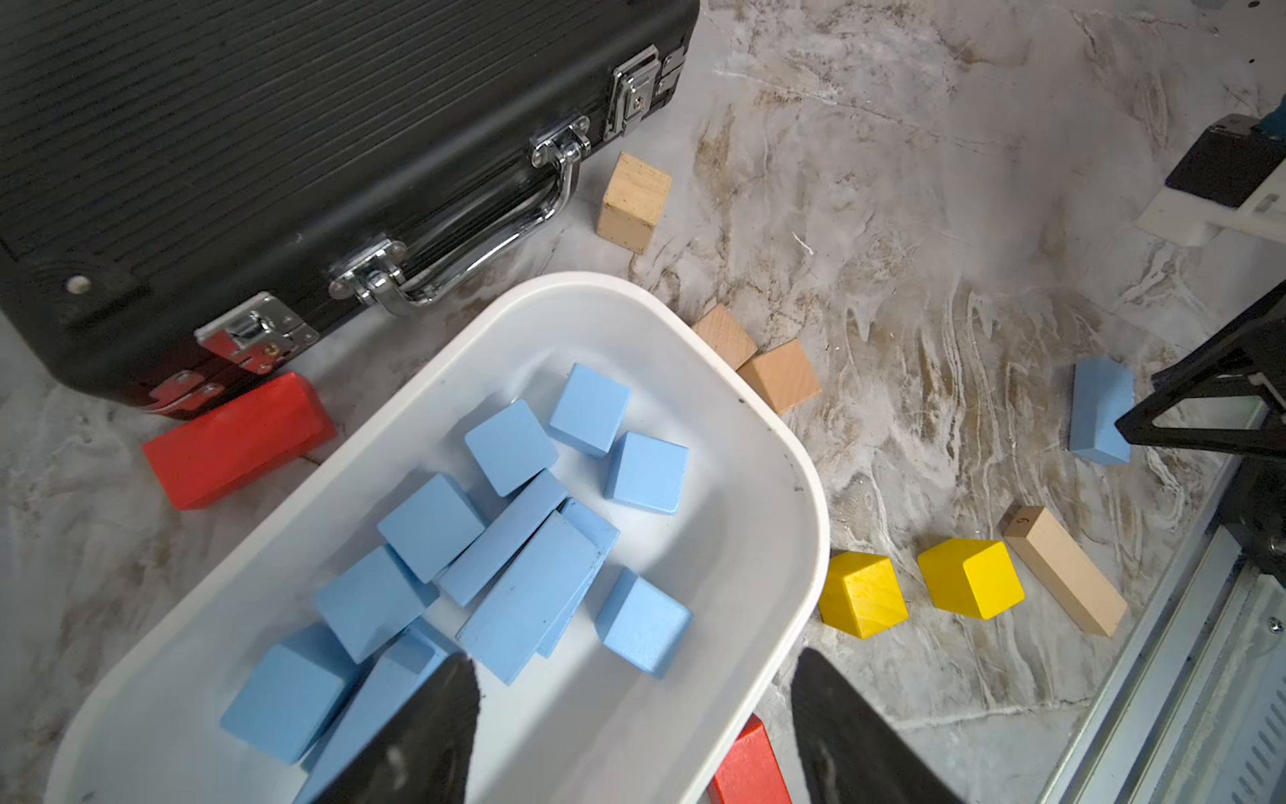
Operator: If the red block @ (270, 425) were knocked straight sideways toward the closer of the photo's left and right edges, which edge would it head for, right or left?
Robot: left
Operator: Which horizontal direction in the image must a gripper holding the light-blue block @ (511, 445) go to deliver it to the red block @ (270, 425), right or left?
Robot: left
